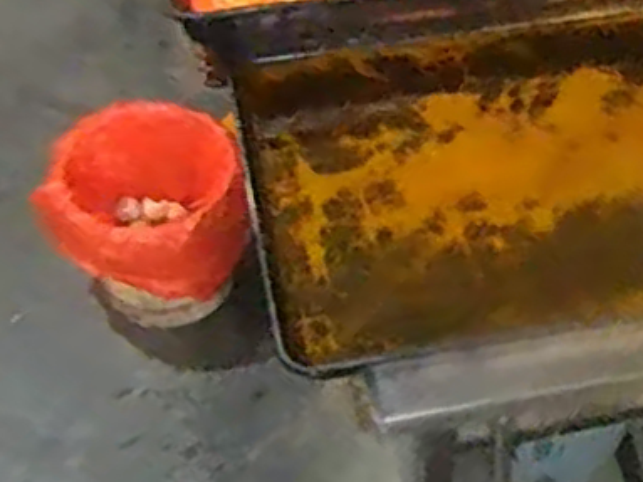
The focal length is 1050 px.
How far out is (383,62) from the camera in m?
1.02

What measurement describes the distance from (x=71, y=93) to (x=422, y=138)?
4.025ft

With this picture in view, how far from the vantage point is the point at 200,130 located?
1652 millimetres

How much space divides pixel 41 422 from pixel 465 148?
0.94m

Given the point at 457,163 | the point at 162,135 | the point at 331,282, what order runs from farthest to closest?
the point at 162,135 → the point at 457,163 → the point at 331,282

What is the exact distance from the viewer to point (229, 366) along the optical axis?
5.547 feet

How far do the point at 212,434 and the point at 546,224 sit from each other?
798 mm

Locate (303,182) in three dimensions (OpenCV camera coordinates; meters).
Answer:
(-0.016, -0.053, 0.954)

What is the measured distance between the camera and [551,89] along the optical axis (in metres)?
1.04

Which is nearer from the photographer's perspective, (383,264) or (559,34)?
(383,264)

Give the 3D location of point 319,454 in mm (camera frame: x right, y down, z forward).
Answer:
(-2, 320, 1583)

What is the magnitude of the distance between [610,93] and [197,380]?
88.9 centimetres

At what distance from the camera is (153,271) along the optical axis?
5.057 ft

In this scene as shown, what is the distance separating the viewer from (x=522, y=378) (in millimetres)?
828

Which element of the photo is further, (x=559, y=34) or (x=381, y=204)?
(x=559, y=34)

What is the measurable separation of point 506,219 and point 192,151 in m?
0.84

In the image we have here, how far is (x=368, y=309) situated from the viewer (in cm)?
87.5

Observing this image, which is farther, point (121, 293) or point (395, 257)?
point (121, 293)

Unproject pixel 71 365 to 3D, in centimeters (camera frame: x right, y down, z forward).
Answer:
(-39.7, 19.8, 170.4)

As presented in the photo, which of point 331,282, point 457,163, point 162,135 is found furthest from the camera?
point 162,135

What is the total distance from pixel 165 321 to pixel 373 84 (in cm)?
78.7

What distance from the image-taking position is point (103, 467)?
5.104ft

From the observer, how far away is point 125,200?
5.569ft
